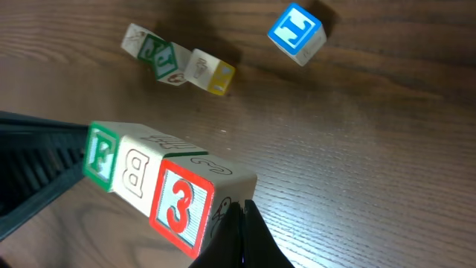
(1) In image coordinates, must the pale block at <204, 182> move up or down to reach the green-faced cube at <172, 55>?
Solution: Up
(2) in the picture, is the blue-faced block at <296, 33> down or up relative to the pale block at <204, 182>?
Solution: Up
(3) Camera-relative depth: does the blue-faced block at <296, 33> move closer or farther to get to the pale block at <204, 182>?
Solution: Closer
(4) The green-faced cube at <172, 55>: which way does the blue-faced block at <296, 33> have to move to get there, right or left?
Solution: Left
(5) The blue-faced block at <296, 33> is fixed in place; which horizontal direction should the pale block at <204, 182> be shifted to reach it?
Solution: Right
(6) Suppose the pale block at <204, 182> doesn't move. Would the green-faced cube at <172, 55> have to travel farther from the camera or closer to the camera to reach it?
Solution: Closer
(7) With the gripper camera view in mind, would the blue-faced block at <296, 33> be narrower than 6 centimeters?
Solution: Yes
